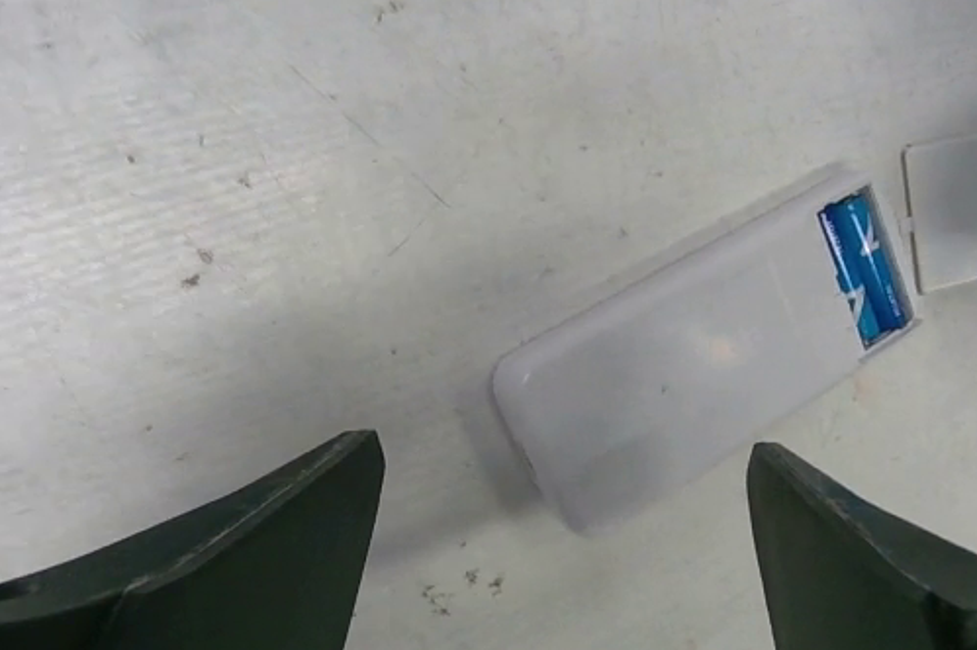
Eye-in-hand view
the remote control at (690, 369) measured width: 5 centimeters.
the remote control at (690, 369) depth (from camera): 21 centimeters.
